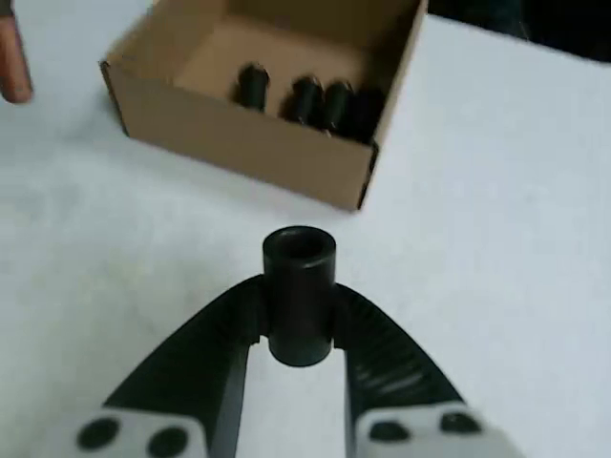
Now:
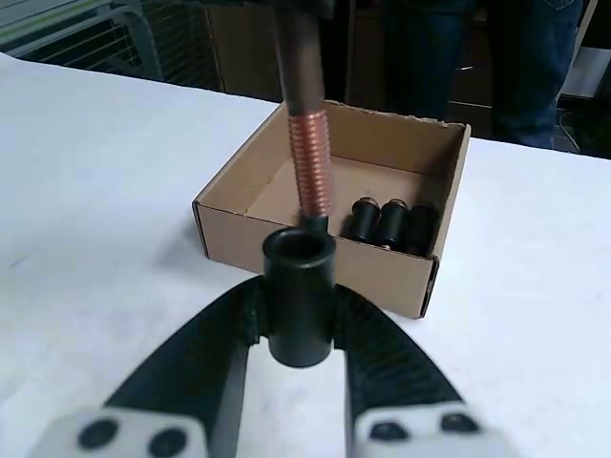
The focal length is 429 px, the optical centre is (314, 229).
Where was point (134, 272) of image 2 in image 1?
[39, 148]
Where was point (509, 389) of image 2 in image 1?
[434, 275]
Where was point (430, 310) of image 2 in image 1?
[367, 202]
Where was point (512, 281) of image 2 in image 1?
[449, 172]
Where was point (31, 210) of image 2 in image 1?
out of view
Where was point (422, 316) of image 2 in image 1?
[359, 208]
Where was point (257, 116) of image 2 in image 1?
out of view
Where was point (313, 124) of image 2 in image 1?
out of view
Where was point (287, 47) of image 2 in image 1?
moved
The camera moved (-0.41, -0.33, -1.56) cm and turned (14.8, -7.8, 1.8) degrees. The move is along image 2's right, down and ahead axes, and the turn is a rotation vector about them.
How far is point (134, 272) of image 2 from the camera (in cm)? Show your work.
Match in image 1: (39, 148)
Lens distortion: small
Corrected for the turn = (39, 148) rotated by (-14.8, 7.8, -1.8) degrees = (117, 269)
Parallax in x = 117 − 134 = -17 px
Pixels from centre = 117 − 314 = -197 px
Depth = (focal length × move right − pixels from centre × move ahead) ÷ parallax = (429 × (-0.41) − (-197) × (-1.56)) ÷ (-17) = (-175.89 − 307.32) ÷ (-17) = -483.21 ÷ (-17) = 28.4 cm
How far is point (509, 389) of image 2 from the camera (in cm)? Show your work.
Match in image 1: (434, 275)
Lens distortion: small
Corrected for the turn = (434, 275) rotated by (-14.8, 7.8, -1.8) degrees = (514, 393)
Parallax in x = 514 − 509 = 5 px, too small to triangulate
Estimated depth ≈ 22.6 cm
